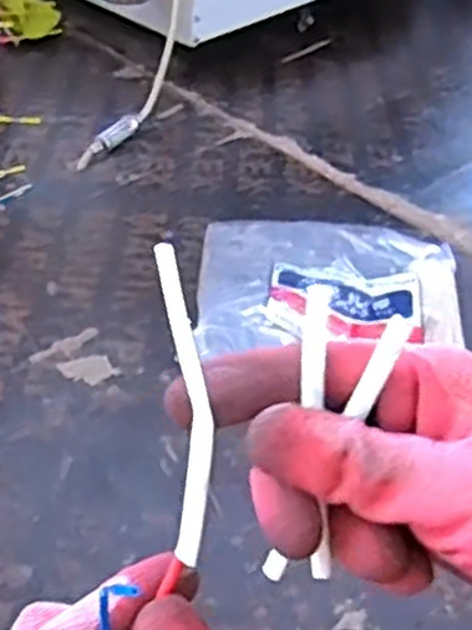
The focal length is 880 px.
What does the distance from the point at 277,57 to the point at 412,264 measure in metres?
0.442

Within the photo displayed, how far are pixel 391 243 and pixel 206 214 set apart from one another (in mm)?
164

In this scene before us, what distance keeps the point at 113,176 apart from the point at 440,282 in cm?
31.9

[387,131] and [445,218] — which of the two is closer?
[445,218]

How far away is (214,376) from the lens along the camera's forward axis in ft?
0.853

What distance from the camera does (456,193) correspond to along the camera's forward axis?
32.82 inches

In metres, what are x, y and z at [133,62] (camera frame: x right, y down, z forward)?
(-0.119, -0.295, 1.007)

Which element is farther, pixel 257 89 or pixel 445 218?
pixel 257 89

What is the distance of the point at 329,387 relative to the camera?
0.263 metres

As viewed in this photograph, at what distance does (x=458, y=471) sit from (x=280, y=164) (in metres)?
0.645

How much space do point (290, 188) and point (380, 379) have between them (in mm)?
586

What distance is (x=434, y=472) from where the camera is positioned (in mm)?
242

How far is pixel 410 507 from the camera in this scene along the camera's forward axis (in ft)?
0.793

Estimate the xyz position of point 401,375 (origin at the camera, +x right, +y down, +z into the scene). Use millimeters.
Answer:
(47, 17, 260)

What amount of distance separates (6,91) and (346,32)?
0.438m

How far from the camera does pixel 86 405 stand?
0.599m

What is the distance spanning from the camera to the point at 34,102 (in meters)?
0.937

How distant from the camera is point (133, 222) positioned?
0.766 meters

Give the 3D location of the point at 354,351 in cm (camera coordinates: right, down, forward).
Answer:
(3.4, 1.0, 26.4)

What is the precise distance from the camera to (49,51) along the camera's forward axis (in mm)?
1027
